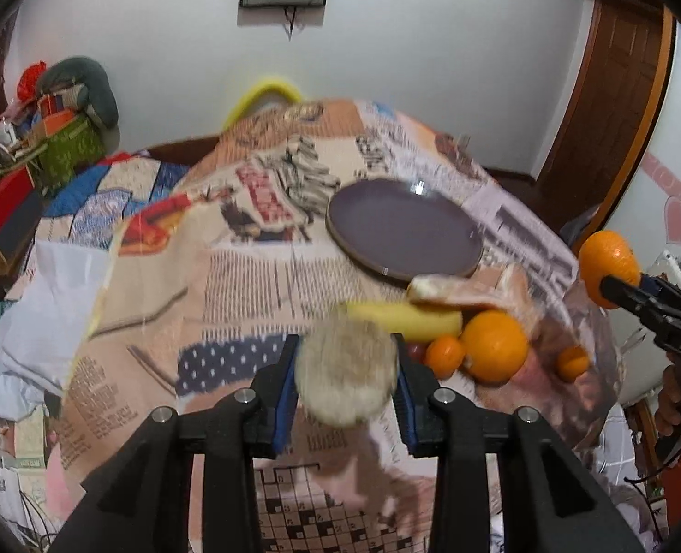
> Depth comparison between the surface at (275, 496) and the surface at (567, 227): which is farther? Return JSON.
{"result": "surface at (567, 227)"}
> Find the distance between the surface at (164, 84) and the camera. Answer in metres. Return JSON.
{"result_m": 0.979}
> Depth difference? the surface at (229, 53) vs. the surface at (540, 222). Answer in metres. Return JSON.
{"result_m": 0.537}
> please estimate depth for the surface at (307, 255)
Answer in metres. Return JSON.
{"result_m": 0.285}
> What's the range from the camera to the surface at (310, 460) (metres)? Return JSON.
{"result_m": 0.155}
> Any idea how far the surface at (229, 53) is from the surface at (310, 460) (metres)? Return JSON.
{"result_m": 1.542}
